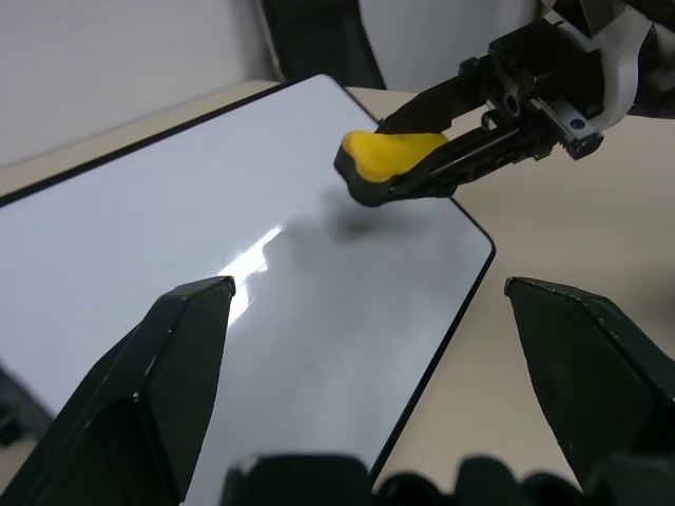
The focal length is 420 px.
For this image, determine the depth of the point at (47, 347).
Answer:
The point at (47, 347) sits about 16.0 cm away.
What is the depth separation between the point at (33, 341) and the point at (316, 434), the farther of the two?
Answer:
3.6 cm more distance.
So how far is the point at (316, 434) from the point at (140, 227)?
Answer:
Estimated: 13.0 cm.
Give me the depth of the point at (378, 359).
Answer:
Around 23.0 cm.
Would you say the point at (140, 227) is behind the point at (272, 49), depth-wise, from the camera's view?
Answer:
No
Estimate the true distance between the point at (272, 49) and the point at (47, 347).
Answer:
I get 85.7 cm.
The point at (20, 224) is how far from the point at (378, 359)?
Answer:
Straight line: 18.2 cm.
